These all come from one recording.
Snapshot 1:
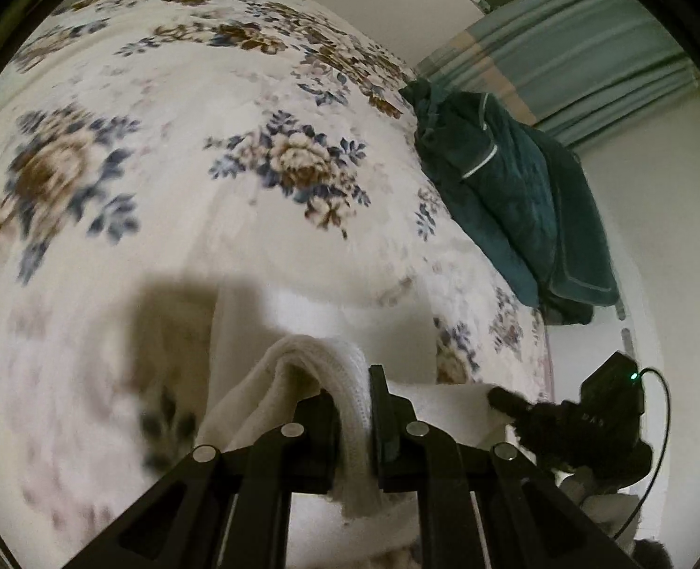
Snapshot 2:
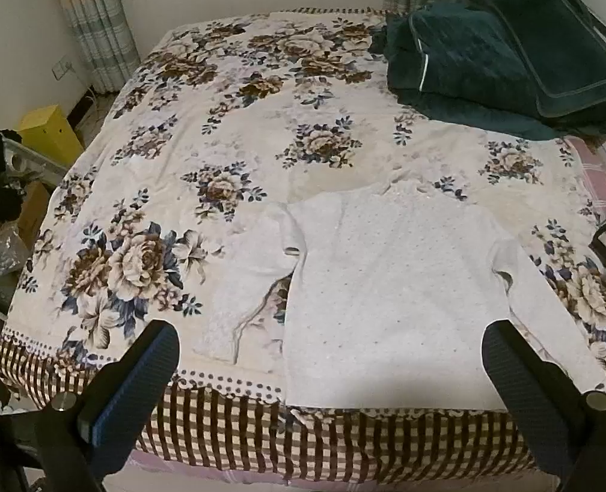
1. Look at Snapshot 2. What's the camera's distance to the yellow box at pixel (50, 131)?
About 139.0 centimetres from the camera.
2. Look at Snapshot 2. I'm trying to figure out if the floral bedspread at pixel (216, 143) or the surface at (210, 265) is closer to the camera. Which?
It's the surface at (210, 265).
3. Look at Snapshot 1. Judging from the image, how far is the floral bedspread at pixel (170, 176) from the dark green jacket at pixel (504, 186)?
Estimated: 59.9 centimetres.
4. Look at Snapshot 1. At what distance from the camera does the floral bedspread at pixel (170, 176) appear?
The floral bedspread at pixel (170, 176) sits about 22.5 centimetres away.
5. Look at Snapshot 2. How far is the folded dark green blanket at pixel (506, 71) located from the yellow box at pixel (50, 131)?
186.7 centimetres
